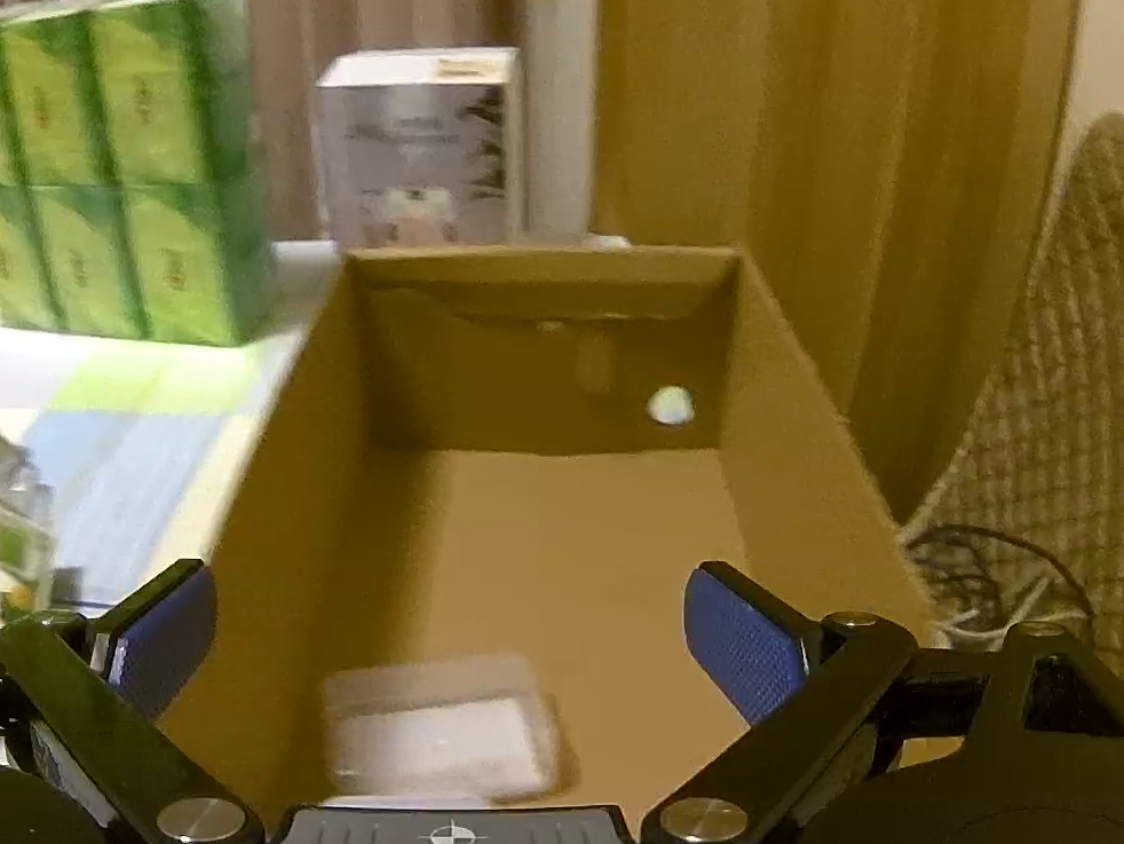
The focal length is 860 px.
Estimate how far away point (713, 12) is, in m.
0.666
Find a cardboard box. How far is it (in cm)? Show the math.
Location: (418, 131)
Edges: (317, 152), (521, 144)
Span in the image = √((521 - 317)² + (152 - 144)²) = 204 px
Real span ≈ 14.7 cm
Distance = focal length · real span / span in the image = 860 · 14.7 / 204 = 62.0 cm
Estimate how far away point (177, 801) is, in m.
0.059
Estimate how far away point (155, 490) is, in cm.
48.3
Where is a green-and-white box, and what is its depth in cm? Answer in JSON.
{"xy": [169, 48], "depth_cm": 50.8}
